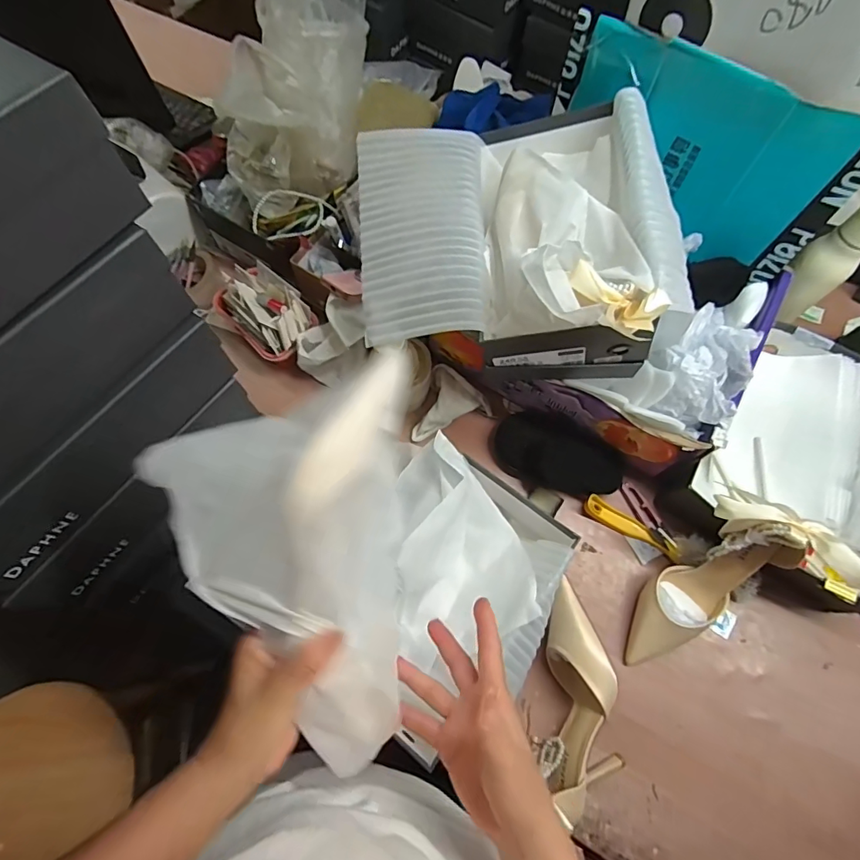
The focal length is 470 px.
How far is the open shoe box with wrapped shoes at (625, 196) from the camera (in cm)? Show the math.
Endpoints: (577, 119), (658, 350)
Actual span ≈ 28.5 cm
Span in pixels = √((658 − 577)² + (350 − 119)²) = 245 px
Depth = focal length × actual span / span in pixels = 470 × 28.5 / 245 = 54.7 cm
